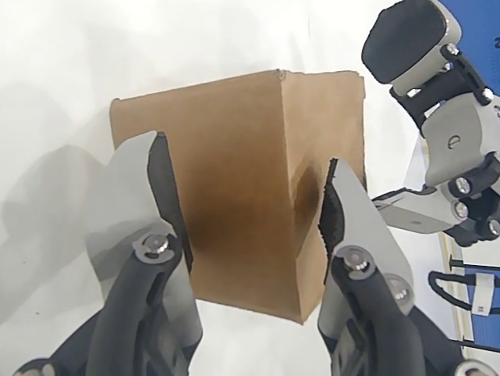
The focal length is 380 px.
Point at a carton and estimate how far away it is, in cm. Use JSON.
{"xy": [242, 159], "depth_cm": 12.0}
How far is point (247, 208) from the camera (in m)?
0.122
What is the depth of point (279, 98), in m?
0.111
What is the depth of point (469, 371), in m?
0.070
